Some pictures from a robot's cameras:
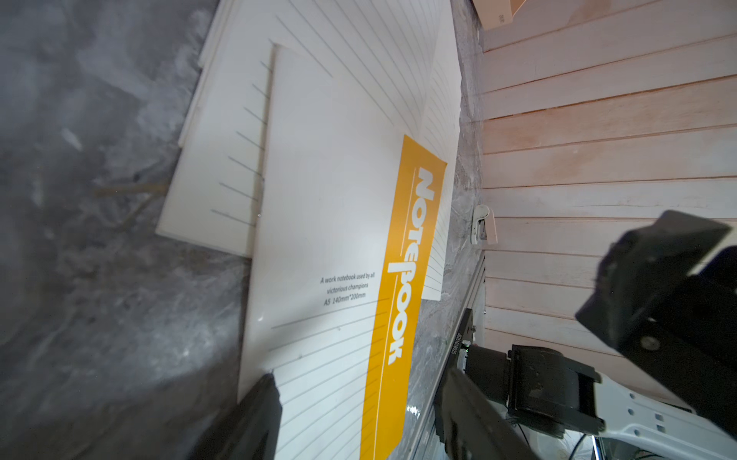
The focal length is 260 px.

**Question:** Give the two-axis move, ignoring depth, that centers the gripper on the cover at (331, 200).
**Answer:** left: 0.013 m; up: 0.050 m

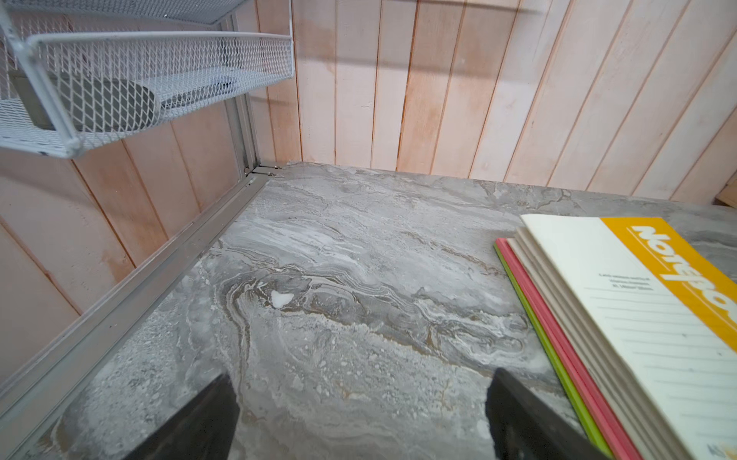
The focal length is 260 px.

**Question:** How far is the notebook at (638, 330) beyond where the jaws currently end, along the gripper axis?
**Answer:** 0.070 m

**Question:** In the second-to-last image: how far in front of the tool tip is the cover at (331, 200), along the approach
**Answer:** 0.046 m

